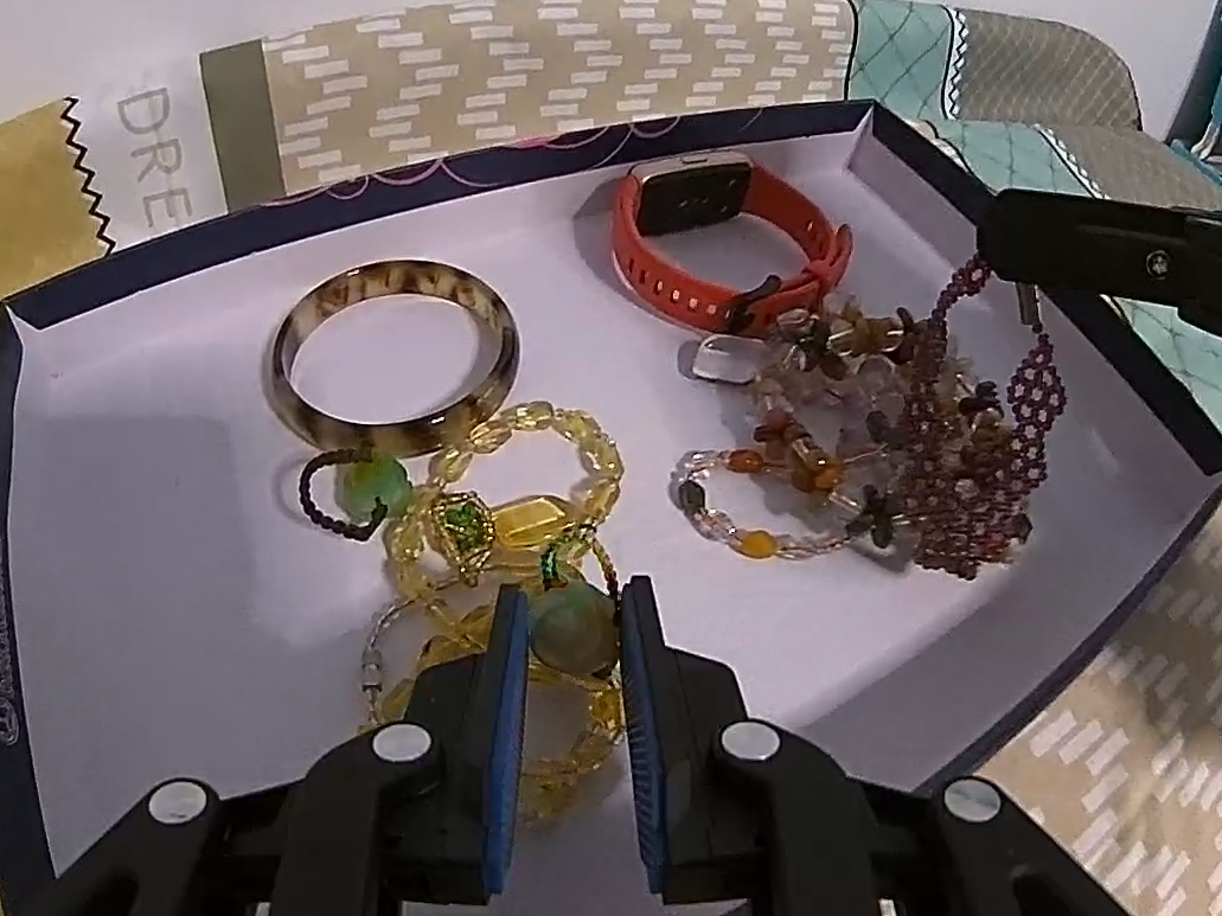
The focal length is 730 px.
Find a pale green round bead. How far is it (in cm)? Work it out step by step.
Position in the image: (574, 633)
Edge pixels: (573, 581), (573, 676)
Size in the image = 676 - 581 = 95 px
Actual size: about 1.7 cm
Depth = focal length * actual size / size in the image = 730 * 1.7 / 95 = 13.1 cm
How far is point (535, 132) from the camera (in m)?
0.28
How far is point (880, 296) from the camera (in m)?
0.21
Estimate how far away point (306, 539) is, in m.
0.15
